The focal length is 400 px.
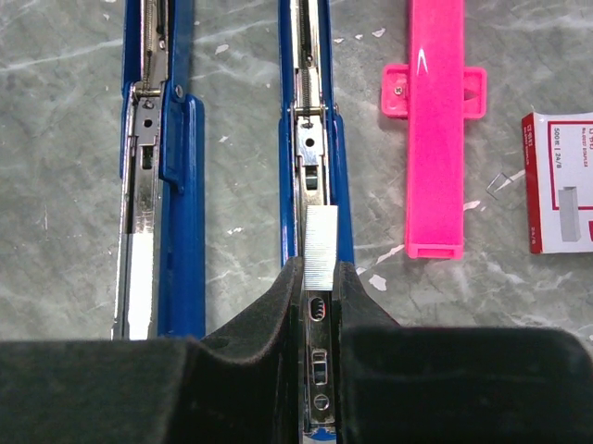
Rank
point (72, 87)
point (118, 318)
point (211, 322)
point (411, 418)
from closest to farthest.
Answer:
1. point (411, 418)
2. point (118, 318)
3. point (211, 322)
4. point (72, 87)

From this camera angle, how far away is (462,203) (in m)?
0.17

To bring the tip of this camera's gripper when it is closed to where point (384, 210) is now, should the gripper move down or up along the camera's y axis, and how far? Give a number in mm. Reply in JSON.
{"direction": "up", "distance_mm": 24}

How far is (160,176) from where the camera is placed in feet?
0.60

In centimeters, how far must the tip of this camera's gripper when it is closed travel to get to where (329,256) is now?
0.5

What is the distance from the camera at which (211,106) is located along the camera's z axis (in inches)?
8.29

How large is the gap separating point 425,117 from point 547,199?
6.9 cm

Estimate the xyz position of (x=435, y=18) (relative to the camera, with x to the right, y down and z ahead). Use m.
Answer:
(0.065, -0.096, 0.181)

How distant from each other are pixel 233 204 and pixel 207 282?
4.0cm

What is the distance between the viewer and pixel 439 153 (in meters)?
0.18

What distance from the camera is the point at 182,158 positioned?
195mm

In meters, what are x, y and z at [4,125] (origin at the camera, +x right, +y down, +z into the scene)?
(-0.150, -0.050, 0.223)

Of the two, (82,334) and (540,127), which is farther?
(82,334)

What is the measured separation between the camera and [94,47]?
22.2cm

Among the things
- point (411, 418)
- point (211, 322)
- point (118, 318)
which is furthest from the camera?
point (211, 322)

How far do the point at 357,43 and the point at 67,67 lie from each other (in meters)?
0.15

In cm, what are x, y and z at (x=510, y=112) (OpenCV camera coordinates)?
(10.8, -5.6, 19.2)

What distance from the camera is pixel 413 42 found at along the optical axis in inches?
7.20

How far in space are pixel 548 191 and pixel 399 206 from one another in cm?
6.9

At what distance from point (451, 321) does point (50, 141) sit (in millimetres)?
221

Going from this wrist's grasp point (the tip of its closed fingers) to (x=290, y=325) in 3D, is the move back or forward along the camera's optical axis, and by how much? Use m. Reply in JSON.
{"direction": "back", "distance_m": 0.055}

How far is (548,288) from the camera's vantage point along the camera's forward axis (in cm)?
18.0

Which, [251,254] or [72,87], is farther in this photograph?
[72,87]

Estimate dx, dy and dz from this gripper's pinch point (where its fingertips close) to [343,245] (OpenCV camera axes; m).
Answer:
(0.011, -0.007, 0.033)

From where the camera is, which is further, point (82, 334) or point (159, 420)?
point (82, 334)

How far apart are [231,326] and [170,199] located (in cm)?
11.9

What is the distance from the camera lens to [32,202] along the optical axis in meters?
0.22
